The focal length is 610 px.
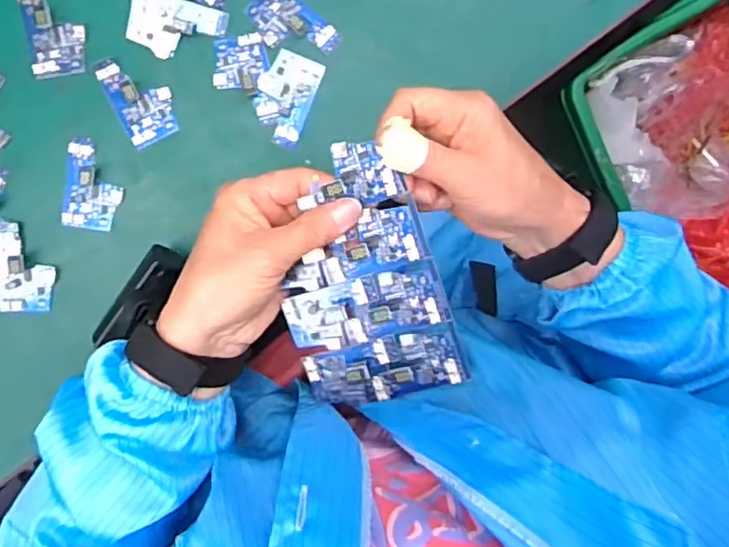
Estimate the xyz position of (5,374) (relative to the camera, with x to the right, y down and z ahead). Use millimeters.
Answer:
(-248, 69, 422)

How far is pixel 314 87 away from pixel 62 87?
6.39 inches

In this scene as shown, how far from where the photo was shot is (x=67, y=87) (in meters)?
0.40

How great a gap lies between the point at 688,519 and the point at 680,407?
0.222ft

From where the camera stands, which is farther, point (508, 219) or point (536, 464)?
point (508, 219)

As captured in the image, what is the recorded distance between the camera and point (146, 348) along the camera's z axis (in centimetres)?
33.9

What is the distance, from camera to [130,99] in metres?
0.40

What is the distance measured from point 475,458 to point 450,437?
0.02 meters

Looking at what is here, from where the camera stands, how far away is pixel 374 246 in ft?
1.14

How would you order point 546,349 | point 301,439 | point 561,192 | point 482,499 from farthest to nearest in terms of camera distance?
point 546,349 → point 561,192 → point 301,439 → point 482,499

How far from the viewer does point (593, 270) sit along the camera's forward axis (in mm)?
374

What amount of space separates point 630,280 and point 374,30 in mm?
231

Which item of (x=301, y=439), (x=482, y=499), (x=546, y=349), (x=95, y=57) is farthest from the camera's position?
(x=546, y=349)

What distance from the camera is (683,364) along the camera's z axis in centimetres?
38.8

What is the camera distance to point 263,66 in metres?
0.40

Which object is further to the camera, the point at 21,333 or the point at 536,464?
the point at 21,333

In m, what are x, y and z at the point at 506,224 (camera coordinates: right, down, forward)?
(0.081, -0.028, 0.351)

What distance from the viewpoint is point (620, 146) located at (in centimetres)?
64.5

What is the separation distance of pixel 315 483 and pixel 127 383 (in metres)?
0.13

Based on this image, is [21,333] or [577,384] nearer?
[577,384]

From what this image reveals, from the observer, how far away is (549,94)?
1.973ft

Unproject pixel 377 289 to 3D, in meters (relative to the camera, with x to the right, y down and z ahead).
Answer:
(0.008, 0.009, 0.352)

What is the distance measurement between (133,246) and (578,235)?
11.29 inches
